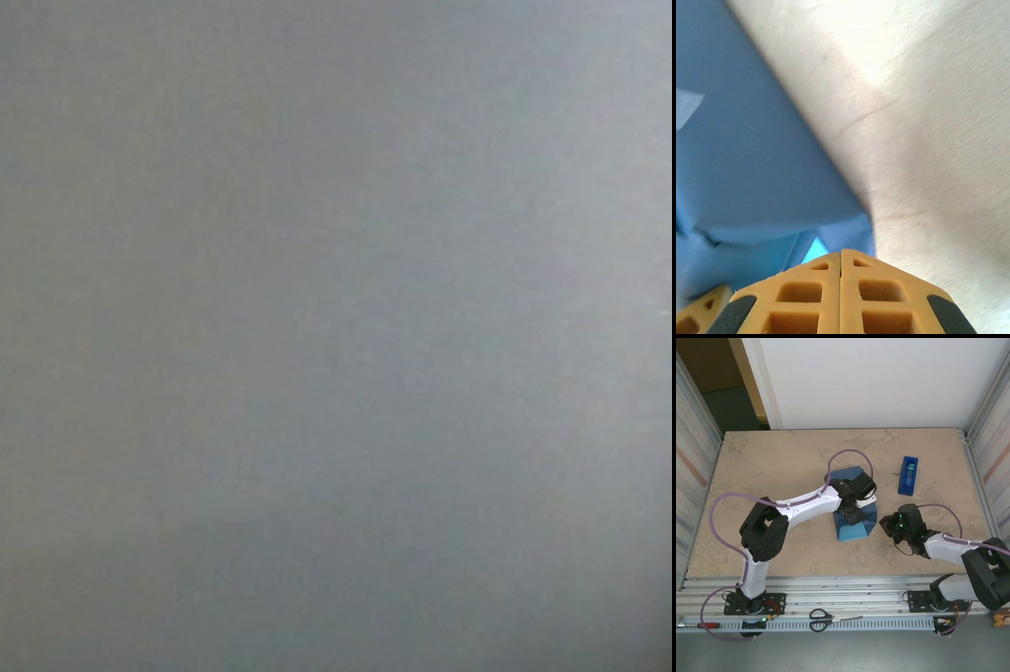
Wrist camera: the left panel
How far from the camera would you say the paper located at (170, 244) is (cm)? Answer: 8 cm or so.
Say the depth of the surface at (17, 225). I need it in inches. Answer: Around 3 in.
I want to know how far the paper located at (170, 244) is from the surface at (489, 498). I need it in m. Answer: 0.03 m
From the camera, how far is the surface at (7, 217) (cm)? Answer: Looks like 8 cm.
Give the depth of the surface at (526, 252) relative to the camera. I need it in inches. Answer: It's about 3 in away.
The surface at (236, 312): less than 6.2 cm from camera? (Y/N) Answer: N
